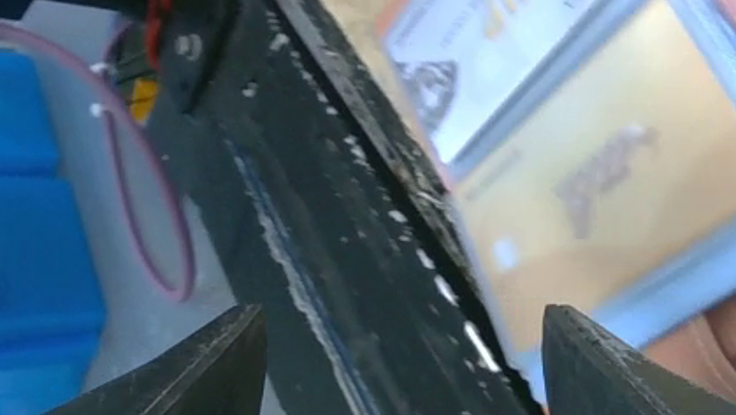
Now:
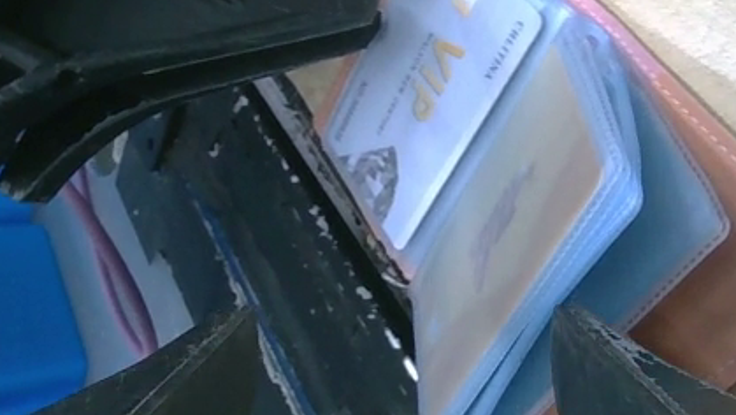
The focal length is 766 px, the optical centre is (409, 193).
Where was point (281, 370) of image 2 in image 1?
[309, 299]
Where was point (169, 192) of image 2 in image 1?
[201, 134]
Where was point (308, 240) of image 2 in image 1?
[342, 168]
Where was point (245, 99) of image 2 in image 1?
[284, 37]
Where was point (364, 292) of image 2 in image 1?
[398, 215]
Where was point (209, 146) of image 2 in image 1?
[245, 86]
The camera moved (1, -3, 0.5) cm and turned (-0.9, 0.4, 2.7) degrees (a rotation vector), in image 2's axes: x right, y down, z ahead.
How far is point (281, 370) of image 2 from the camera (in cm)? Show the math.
Match in image 1: (309, 299)
Lens distortion: small
With the camera's turn undone = (309, 299) rotated by (0.9, -0.4, -2.7) degrees = (309, 292)
Parallax in y = 292 - 370 = -78 px
Pixels from centre = 292 - 193 = 99 px
Depth = (focal length × move down - pixels from centre × move ahead) / parallax = (766 × (-3) - 99 × 0.5) / (-78) = (-2298 - 49.5) / (-78) = -2347.5 / (-78) = 30.1 cm
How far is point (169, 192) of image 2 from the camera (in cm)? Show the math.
Match in image 1: (201, 134)
Lens distortion: small
With the camera's turn undone = (201, 134) rotated by (0.9, -0.4, -2.7) degrees = (192, 132)
Parallax in y = 132 - 192 = -60 px
Pixels from centre = 132 - 193 = -61 px
Depth = (focal length × move down - pixels from centre × move ahead) / parallax = (766 × (-3) - (-61) × 0.5) / (-60) = (-2298 - (-30.5)) / (-60) = -2267.5 / (-60) = 37.8 cm
